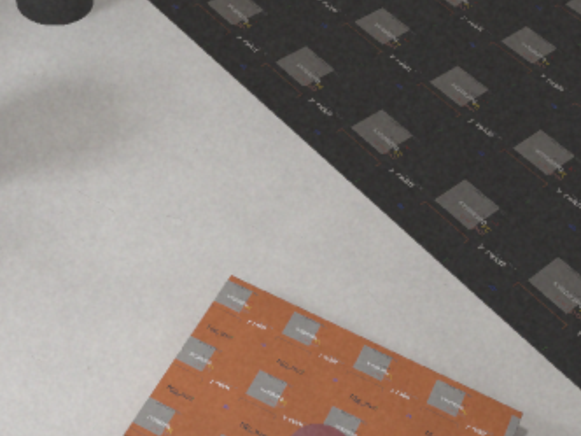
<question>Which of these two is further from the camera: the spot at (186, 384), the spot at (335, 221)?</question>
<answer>the spot at (335, 221)</answer>
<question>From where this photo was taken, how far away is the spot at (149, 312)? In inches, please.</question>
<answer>30.7 inches</answer>
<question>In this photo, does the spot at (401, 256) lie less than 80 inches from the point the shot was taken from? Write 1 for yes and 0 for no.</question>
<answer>1</answer>
